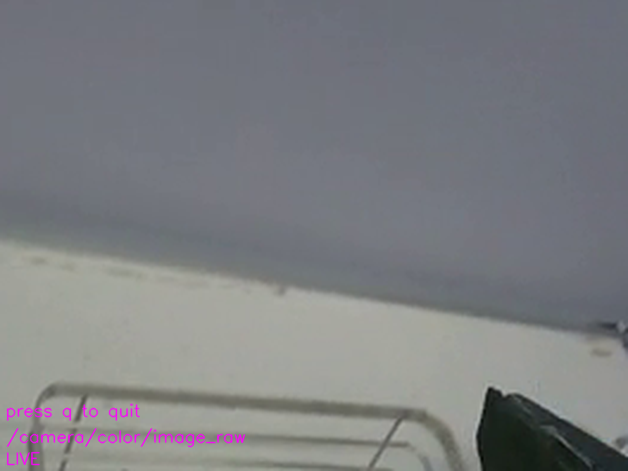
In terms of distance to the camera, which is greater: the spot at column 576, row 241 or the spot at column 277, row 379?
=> spot at column 576, row 241
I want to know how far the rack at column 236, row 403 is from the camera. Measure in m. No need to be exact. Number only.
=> 0.71
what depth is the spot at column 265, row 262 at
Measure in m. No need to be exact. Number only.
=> 0.92
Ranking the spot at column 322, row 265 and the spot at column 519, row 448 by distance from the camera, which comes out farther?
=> spot at column 322, row 265
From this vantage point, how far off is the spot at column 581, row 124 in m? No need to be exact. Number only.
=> 0.89
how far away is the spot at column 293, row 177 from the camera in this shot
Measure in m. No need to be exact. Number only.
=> 0.85
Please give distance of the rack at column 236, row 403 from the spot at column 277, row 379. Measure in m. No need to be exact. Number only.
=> 0.09
